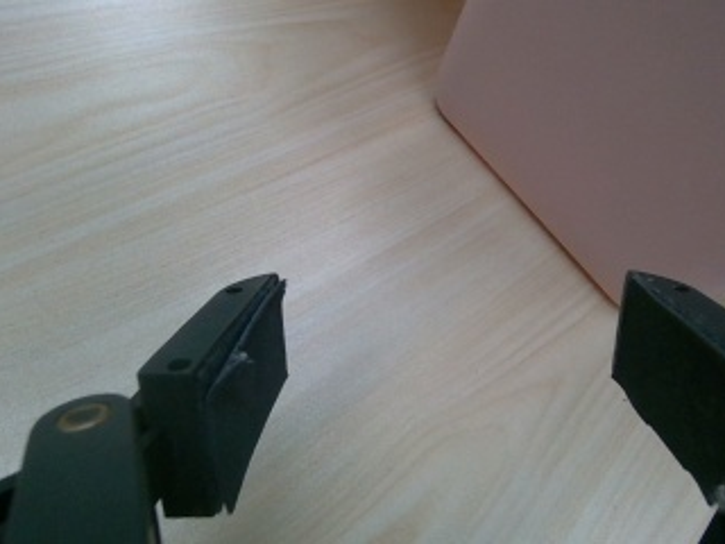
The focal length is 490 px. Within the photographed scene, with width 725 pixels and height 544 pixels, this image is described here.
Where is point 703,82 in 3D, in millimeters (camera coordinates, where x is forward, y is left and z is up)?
(144, -107, 59)

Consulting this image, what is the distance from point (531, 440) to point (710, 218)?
0.099 m

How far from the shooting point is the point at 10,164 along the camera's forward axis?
0.168 m

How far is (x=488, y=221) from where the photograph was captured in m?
0.210

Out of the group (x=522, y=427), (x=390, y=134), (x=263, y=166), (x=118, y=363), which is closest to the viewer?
(x=118, y=363)

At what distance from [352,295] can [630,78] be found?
122mm

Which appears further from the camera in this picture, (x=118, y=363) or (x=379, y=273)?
(x=379, y=273)

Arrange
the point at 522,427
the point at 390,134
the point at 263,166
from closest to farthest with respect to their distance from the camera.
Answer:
the point at 522,427 < the point at 263,166 < the point at 390,134

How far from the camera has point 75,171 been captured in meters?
0.173

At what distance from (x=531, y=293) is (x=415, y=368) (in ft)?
0.206

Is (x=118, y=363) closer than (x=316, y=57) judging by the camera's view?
Yes

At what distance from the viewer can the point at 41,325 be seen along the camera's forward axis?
149 mm

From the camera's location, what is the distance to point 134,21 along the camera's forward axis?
0.209 metres

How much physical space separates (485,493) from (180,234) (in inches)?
5.24

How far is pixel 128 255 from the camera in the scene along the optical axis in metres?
0.164

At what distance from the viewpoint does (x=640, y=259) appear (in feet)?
0.611

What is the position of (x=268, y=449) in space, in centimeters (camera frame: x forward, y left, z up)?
(14.8, 2.7, -5.3)

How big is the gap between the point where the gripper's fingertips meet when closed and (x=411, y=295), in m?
0.071

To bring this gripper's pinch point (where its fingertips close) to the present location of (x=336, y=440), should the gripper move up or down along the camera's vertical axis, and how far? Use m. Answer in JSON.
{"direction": "down", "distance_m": 0.045}

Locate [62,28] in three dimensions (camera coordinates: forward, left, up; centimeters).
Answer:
(19.8, 11.5, 9.4)

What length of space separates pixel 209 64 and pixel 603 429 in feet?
0.703

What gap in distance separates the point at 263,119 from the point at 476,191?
3.75 inches

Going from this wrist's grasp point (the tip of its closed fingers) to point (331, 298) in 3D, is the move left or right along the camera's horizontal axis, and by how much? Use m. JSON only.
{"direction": "left", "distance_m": 0.030}

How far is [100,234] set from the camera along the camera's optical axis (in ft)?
0.542

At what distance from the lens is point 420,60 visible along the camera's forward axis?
24.7cm

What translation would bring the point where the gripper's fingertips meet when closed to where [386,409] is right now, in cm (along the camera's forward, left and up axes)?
(4.9, 1.1, -3.8)
